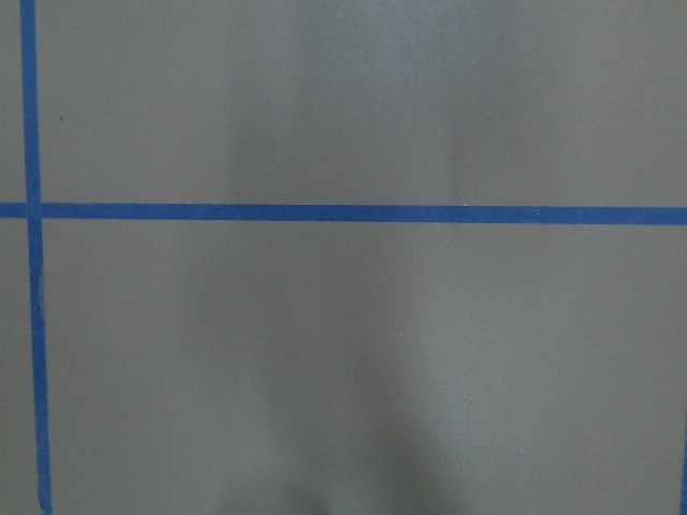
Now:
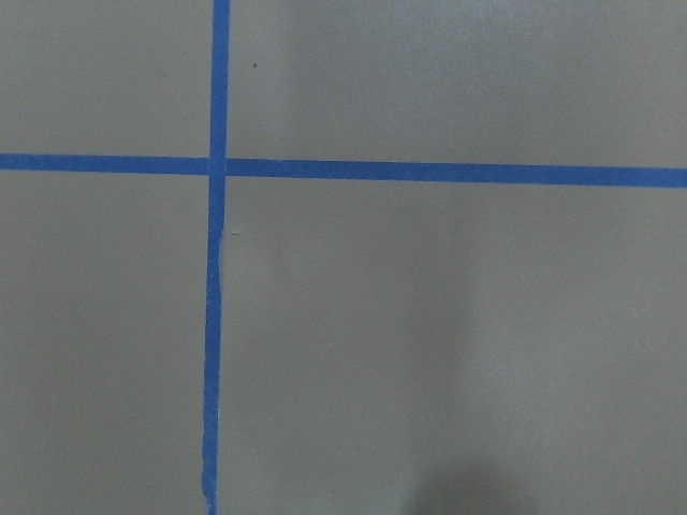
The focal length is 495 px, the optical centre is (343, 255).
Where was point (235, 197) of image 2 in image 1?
[51, 238]
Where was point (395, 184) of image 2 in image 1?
[189, 223]
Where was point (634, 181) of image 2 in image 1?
[390, 217]
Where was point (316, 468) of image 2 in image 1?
[136, 478]
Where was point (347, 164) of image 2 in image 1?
[146, 206]
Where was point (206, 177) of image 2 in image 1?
[25, 220]
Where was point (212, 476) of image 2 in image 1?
[46, 490]
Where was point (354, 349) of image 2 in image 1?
[163, 370]
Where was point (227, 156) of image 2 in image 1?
[42, 200]
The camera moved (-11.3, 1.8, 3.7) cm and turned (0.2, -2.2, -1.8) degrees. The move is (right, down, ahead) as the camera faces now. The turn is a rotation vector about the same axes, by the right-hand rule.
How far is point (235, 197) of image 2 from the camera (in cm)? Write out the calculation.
In image 1: (51, 238)
Lens distortion: small
Corrected for the turn = (51, 238) rotated by (-0.2, 2.2, 1.8) degrees = (77, 231)
Parallax in x = 77 − 235 = -158 px
Pixels from centre = 77 − 343 = -266 px
Depth = (focal length × move right − pixels from centre × move ahead) ÷ parallax = (495 × (-11.3) − (-266) × 3.7) ÷ (-158) = (-5593.5 − (-984.2)) ÷ (-158) = -4609.3 ÷ (-158) = 29.2 cm
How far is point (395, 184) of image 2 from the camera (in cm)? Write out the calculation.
In image 1: (189, 223)
Lens distortion: small
Corrected for the turn = (189, 223) rotated by (-0.2, 2.2, 1.8) degrees = (211, 221)
Parallax in x = 211 − 395 = -184 px
Pixels from centre = 211 − 343 = -132 px
Depth = (focal length × move right − pixels from centre × move ahead) ÷ parallax = (495 × (-11.3) − (-132) × 3.7) ÷ (-184) = (-5593.5 − (-488.4)) ÷ (-184) = -5105.1 ÷ (-184) = 27.7 cm
